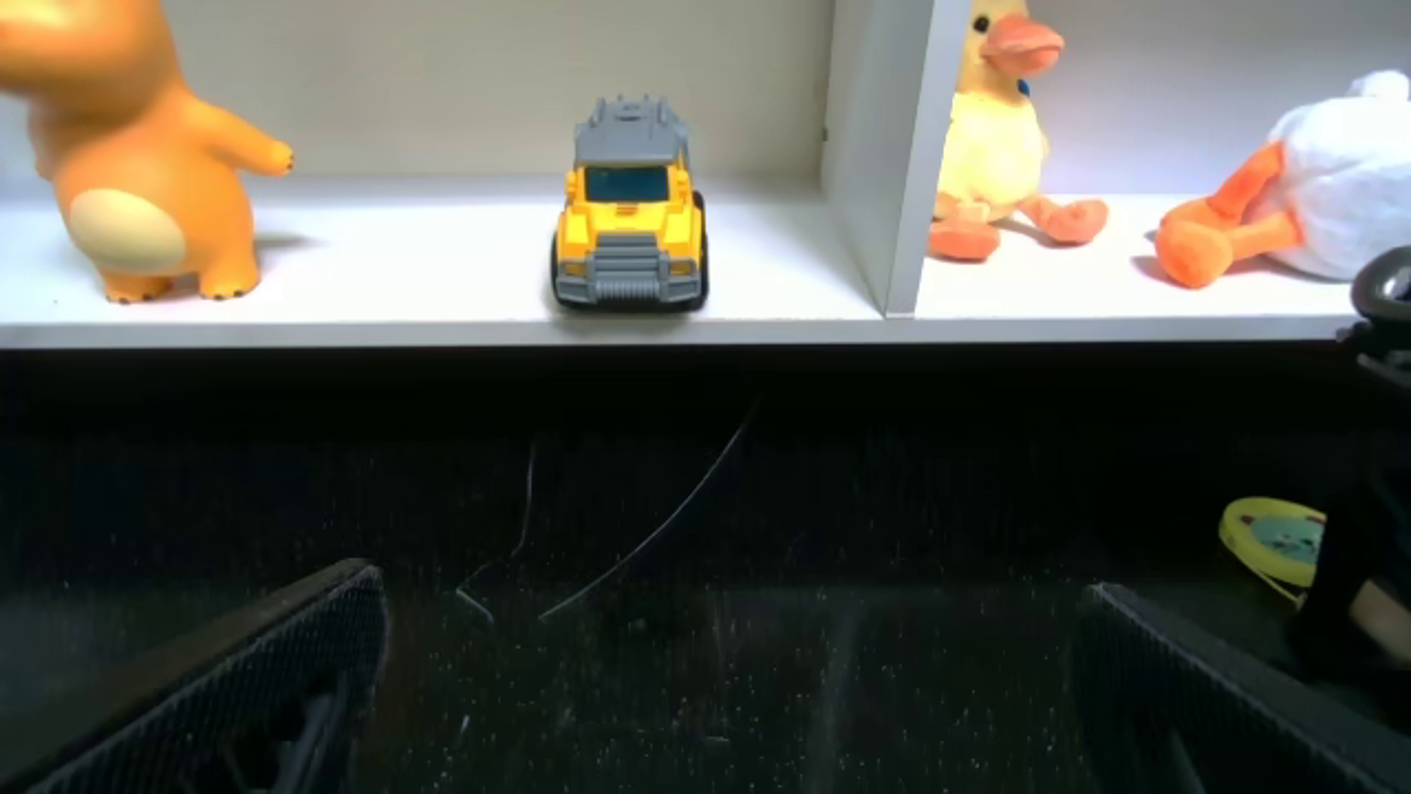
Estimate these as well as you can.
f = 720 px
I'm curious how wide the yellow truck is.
About 0.054 m.
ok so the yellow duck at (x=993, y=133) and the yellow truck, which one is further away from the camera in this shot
The yellow duck.
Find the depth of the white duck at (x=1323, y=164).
About 0.296 m.
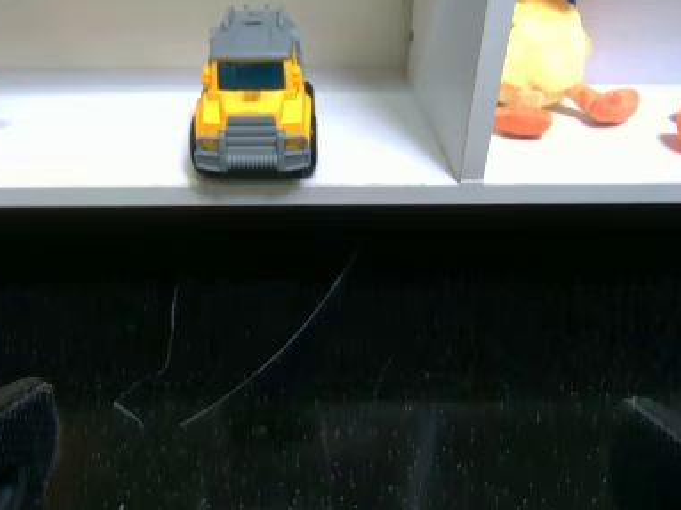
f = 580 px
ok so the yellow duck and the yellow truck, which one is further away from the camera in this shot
The yellow duck.
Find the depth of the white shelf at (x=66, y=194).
About 0.296 m.
